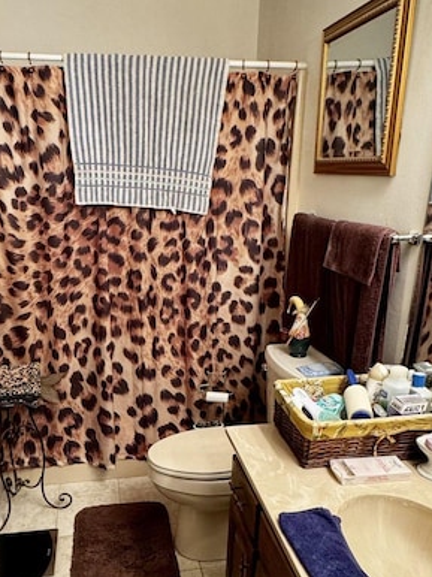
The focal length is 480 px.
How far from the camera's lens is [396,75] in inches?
65.5

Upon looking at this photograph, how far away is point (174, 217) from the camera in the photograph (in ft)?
7.49

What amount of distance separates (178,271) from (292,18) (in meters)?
1.21

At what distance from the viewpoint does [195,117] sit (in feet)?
7.26

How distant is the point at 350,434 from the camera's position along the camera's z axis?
1.26m

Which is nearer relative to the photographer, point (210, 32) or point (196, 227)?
point (196, 227)

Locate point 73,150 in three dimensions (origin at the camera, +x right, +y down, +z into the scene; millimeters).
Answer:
(-610, -554, 2140)

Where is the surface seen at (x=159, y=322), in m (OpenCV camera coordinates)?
(-0.28, 0.19, 2.35)

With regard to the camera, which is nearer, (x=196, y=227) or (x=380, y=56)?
(x=380, y=56)

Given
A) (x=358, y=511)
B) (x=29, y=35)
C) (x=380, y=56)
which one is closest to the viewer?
(x=358, y=511)

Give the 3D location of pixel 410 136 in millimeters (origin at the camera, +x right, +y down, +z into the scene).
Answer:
(580, -433, 1630)

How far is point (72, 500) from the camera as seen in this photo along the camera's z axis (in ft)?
7.55

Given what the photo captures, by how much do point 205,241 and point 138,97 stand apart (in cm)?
65

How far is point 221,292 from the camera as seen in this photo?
2.40 meters

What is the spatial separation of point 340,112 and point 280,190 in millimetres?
468

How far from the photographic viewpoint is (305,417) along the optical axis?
1271 millimetres

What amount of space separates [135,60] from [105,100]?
20 cm

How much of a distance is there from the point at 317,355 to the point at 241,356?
1.76 ft

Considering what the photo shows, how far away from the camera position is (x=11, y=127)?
210 cm

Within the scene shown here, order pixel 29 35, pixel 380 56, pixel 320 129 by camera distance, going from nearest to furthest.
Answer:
pixel 380 56
pixel 320 129
pixel 29 35

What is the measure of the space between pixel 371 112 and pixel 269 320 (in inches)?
41.3

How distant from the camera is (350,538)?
1.08 meters
